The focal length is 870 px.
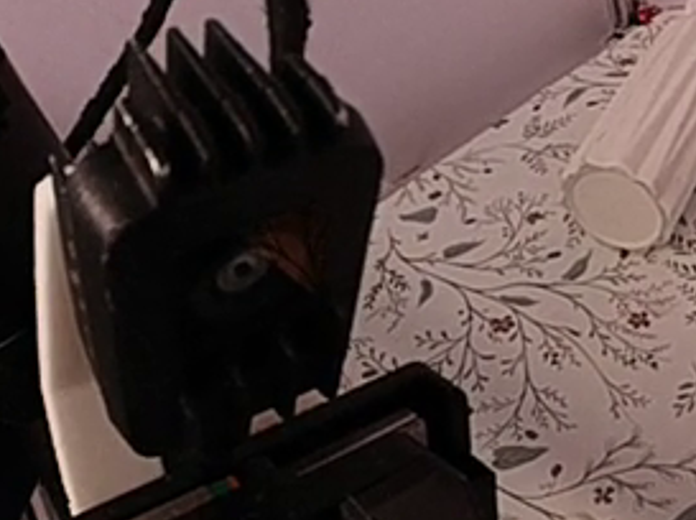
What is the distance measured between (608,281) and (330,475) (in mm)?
445

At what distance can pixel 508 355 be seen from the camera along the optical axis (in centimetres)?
53.9

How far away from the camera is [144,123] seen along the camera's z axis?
90 millimetres

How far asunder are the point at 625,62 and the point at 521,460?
1.392ft

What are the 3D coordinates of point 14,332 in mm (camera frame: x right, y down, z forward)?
(-74, 16, 182)

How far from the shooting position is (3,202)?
176 mm

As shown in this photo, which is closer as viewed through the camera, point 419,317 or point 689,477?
point 689,477

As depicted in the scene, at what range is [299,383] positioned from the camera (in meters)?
0.118

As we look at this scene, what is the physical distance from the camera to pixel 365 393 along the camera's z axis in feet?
0.546

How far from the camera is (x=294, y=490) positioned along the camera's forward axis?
144 millimetres

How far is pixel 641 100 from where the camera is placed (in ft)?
1.831

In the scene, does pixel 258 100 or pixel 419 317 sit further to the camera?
pixel 419 317

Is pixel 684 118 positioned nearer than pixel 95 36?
Yes

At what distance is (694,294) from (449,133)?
1.168ft

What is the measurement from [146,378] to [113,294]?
0.053 feet

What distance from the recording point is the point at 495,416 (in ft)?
1.667

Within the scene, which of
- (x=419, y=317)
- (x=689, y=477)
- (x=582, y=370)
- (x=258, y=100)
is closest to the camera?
(x=258, y=100)

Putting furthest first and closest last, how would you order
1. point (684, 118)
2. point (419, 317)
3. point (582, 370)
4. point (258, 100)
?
point (419, 317) → point (684, 118) → point (582, 370) → point (258, 100)

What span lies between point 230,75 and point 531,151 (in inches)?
24.60

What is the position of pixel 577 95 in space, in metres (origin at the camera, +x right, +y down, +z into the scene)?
(0.198, -0.144, 0.731)

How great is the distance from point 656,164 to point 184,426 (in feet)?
1.529

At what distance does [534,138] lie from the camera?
705mm

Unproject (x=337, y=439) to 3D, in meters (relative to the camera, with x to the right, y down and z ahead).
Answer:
(-0.002, 0.033, 0.161)
